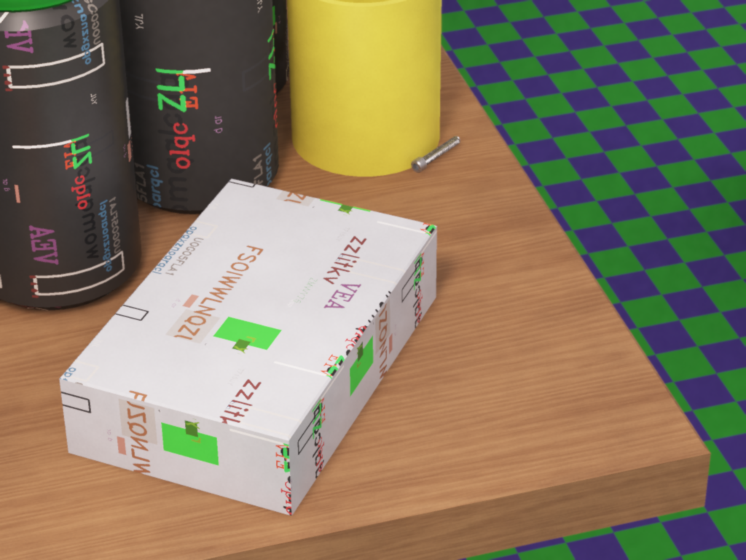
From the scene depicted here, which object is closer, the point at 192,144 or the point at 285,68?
the point at 192,144

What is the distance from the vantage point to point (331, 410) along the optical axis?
0.744m

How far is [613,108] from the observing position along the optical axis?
8.995 ft

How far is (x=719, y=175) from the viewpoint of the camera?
102.71 inches

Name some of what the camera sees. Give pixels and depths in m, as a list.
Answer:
- bolt (433, 154): 0.912 m

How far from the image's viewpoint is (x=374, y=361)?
77.8cm

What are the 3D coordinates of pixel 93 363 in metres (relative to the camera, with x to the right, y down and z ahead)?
(-0.100, 0.030, 0.743)

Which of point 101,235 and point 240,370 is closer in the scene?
point 240,370

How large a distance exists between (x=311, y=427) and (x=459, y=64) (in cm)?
214.3

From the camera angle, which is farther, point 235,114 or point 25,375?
point 235,114

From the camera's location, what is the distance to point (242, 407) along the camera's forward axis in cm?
72.2

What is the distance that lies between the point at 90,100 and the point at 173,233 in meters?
0.109

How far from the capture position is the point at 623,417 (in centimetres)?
77.3

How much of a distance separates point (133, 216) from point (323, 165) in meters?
0.112

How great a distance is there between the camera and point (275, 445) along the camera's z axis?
0.713 meters

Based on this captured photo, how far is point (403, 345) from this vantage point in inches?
31.79

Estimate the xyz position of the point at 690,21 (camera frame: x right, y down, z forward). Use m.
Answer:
(0.449, -0.365, 2.930)

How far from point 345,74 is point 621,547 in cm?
126.4
